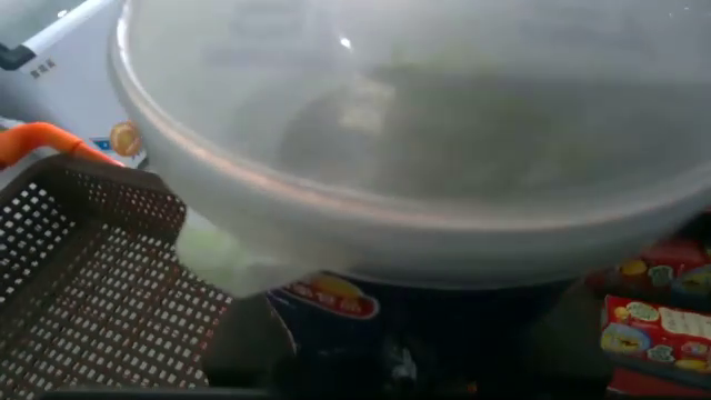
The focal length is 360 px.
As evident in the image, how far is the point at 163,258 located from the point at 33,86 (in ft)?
3.20

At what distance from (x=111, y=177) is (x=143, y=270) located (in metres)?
0.10

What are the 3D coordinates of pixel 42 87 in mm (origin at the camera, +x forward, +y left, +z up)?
(1000, 850, 321)

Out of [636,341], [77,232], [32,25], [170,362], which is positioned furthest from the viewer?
[32,25]

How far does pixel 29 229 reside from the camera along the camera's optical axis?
36.2cm

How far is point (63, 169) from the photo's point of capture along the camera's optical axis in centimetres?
36.7

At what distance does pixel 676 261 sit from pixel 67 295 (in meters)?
0.76

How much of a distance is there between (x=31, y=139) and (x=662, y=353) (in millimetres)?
783

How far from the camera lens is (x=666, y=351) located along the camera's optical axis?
0.49 m

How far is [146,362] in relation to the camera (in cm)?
31.7

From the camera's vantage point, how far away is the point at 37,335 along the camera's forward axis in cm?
34.1

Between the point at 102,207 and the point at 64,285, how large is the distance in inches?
3.28

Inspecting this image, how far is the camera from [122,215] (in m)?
0.38

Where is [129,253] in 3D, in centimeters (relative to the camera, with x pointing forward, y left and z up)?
(37.7, 23.1, -5.0)

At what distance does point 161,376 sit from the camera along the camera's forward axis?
31.2 cm

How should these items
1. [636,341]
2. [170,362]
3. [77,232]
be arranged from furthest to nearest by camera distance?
[636,341], [77,232], [170,362]

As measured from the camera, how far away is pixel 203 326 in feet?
1.07

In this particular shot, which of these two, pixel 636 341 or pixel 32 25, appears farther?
pixel 32 25

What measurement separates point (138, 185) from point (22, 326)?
168 mm

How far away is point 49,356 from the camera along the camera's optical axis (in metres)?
0.33

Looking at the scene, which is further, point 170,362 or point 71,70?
point 71,70

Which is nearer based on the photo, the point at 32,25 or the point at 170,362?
the point at 170,362

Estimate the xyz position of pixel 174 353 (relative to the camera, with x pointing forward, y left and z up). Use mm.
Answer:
(318, 156, -128)
